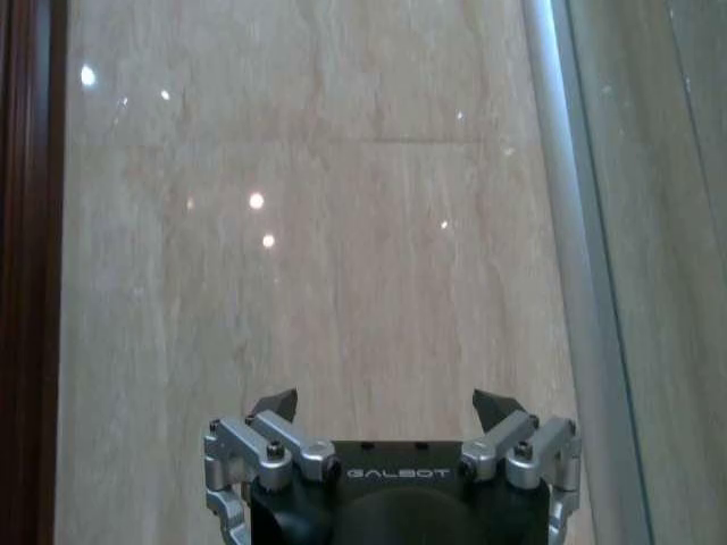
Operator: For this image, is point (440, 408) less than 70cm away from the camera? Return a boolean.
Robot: true
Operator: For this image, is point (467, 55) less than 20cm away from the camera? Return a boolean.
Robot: false
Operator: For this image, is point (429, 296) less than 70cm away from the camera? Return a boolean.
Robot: true
